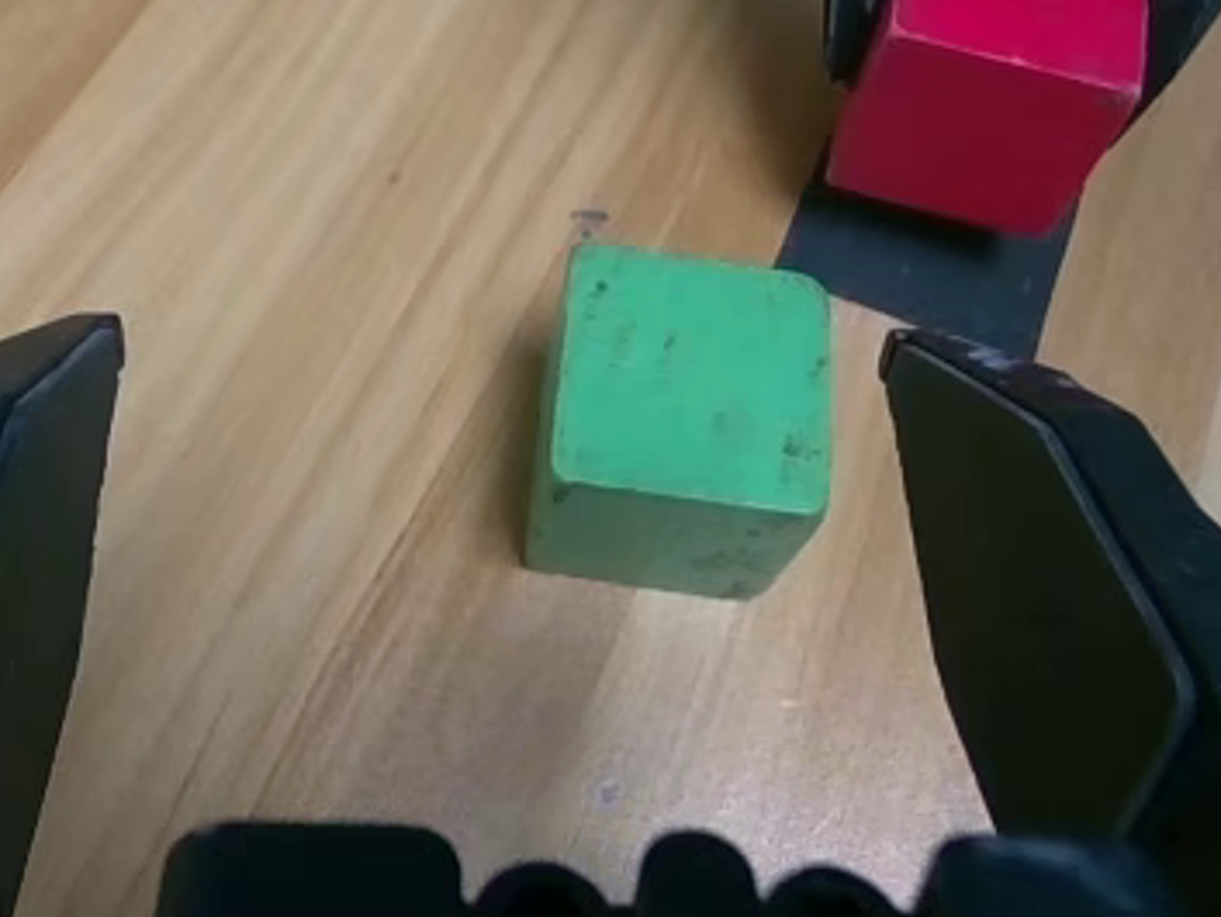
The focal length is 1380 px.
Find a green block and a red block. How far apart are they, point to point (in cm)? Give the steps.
Green block: at (690, 416), depth: about 19.6 cm
Red block: at (997, 53), depth: about 21.3 cm
Offset in the image plane: about 7.6 cm
Depth offset = 21.3 - 19.6 = 1.7 cm
Total distance = sqrt(offset in the image plane^2 + depth offset^2) = sqrt(7.6^2 + 1.7^2) = 7.8 cm
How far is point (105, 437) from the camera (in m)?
0.114
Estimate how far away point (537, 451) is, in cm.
21.0
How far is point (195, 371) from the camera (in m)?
0.241
